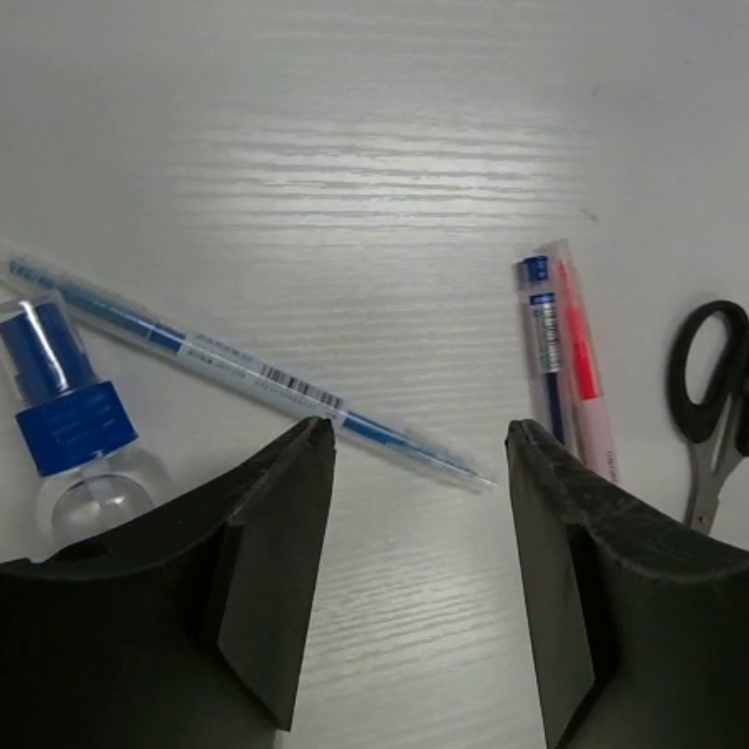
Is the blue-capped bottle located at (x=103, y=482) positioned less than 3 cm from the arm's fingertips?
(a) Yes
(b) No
b
